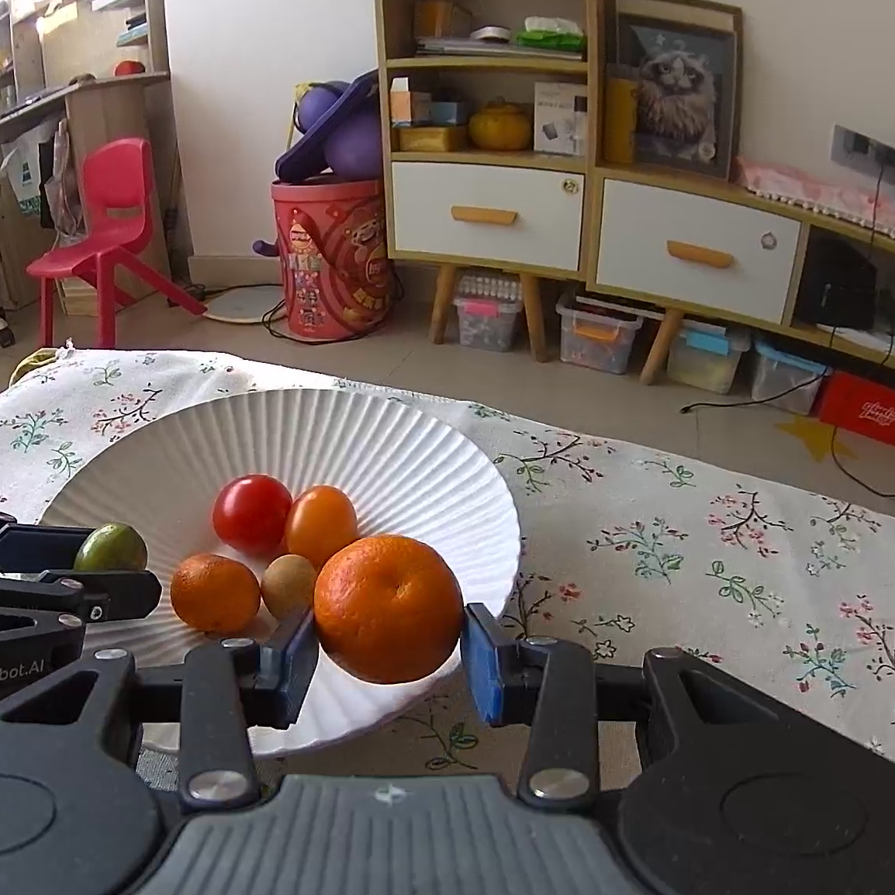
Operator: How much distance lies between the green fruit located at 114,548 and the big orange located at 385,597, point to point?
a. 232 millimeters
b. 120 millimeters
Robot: b. 120 millimeters
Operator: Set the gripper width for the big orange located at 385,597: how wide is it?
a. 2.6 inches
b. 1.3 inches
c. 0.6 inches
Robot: b. 1.3 inches
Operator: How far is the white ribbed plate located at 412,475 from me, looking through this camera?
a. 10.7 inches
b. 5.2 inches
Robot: a. 10.7 inches
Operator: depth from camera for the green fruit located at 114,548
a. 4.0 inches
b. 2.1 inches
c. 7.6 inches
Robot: c. 7.6 inches
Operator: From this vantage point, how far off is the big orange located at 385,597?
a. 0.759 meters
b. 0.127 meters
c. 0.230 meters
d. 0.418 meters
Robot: b. 0.127 meters
